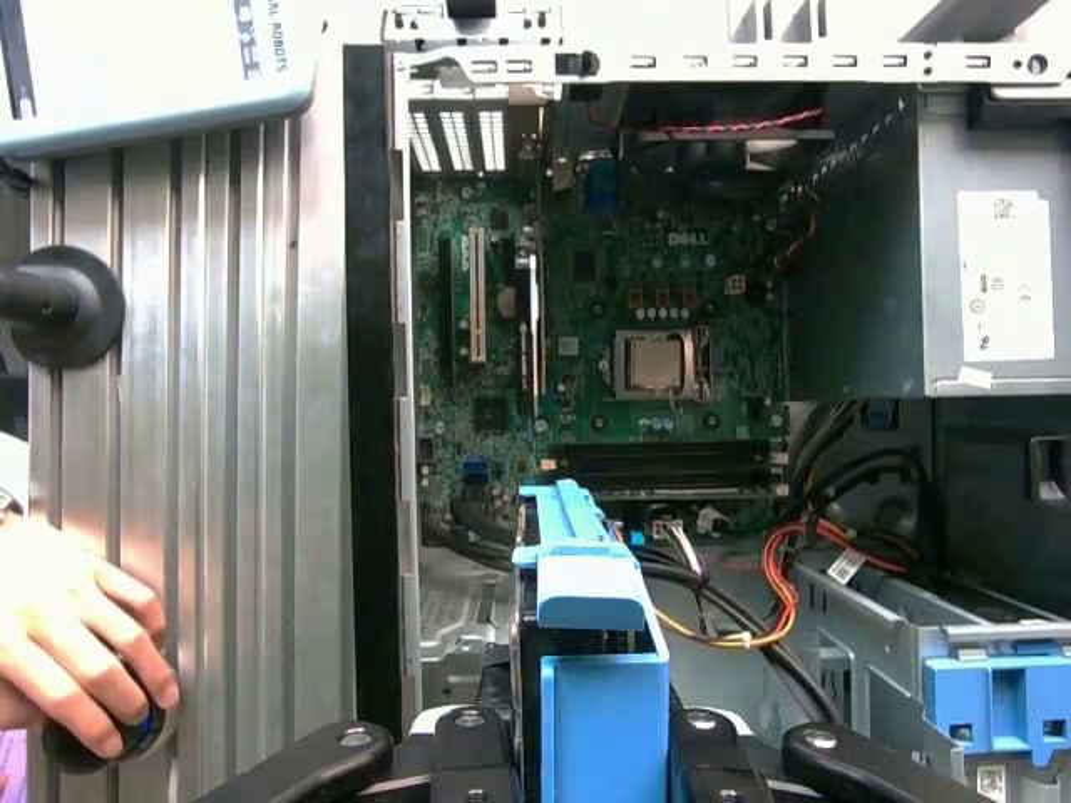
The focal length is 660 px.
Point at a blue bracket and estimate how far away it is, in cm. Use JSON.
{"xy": [1006, 703], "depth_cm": 29.3}
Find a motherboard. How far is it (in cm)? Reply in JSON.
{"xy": [599, 333], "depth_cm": 43.5}
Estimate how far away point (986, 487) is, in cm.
39.4
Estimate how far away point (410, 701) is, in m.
0.283
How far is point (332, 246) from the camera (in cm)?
44.8
